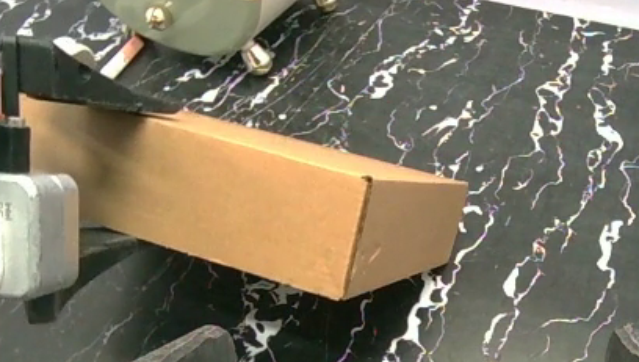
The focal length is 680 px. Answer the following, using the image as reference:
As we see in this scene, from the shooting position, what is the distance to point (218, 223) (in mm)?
360

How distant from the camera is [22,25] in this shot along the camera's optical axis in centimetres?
80.8

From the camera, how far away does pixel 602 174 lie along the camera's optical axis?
0.528 meters

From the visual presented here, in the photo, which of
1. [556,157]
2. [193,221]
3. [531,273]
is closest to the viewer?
[193,221]

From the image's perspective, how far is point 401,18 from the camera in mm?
737

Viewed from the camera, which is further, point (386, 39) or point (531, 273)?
point (386, 39)

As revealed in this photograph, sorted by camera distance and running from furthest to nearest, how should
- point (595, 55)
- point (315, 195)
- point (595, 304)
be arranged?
point (595, 55), point (595, 304), point (315, 195)

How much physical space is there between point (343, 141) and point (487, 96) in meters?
0.142

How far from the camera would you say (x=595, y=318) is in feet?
1.414

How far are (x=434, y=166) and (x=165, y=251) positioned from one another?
22.1 centimetres

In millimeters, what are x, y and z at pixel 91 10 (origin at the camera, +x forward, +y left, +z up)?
(818, 239, 181)

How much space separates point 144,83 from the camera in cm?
70.4

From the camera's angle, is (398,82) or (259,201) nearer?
(259,201)

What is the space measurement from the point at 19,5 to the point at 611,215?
67.9 cm

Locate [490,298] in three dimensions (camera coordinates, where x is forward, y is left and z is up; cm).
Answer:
(45.9, -11.9, -8.1)

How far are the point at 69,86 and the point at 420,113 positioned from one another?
1.166ft

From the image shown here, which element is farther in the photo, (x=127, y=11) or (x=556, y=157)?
(x=127, y=11)

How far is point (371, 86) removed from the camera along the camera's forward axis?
2.149 ft

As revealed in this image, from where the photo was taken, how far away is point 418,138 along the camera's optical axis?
0.592m

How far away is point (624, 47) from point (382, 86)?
0.246m

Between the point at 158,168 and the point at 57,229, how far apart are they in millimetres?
84

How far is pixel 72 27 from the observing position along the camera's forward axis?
0.796 metres

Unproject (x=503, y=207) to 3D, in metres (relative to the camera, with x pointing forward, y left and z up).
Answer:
(0.520, -0.144, -0.020)
